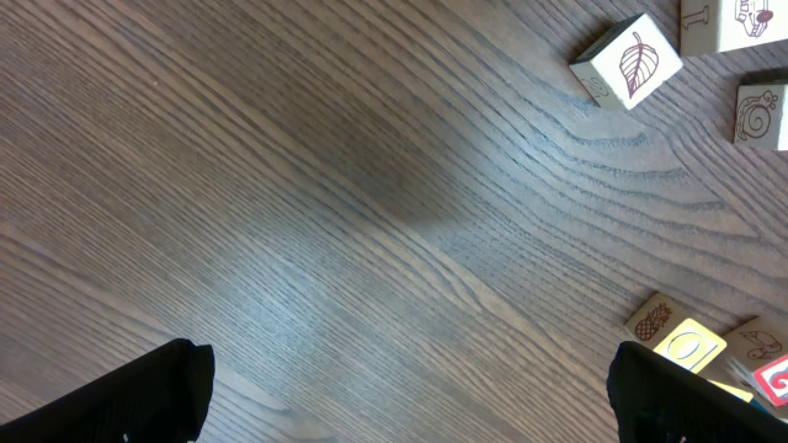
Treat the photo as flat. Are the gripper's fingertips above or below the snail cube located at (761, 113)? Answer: In the photo, the gripper's fingertips are below the snail cube located at (761, 113).
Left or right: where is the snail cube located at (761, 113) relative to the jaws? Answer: Right, judging by the image.
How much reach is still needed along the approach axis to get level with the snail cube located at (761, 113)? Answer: The snail cube located at (761, 113) is 0.124 m ahead.
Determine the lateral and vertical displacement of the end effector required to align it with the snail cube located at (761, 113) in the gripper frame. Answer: In the tool frame, pointing the fingers straight at the snail cube located at (761, 113) calls for a shift of 0.177 m right and 0.036 m up.
